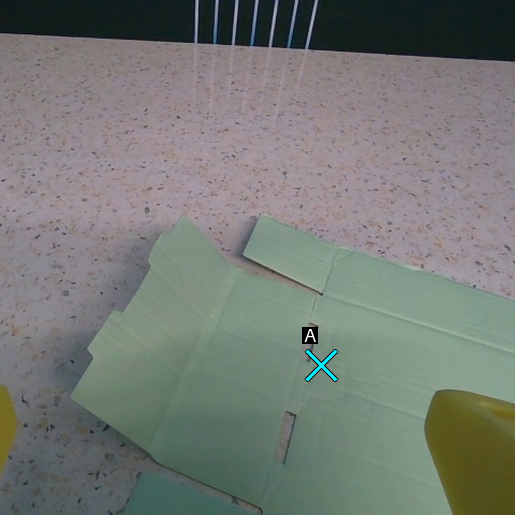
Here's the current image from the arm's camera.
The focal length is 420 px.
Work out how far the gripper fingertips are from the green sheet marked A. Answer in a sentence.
It measures 10.3 centimeters.
